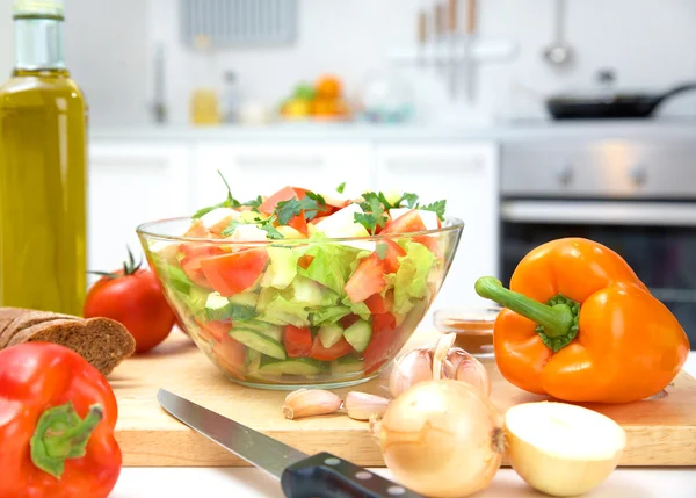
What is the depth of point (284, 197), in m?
0.977
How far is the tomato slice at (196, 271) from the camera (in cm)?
87.3
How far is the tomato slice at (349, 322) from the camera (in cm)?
89.3
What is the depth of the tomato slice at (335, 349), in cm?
90.4
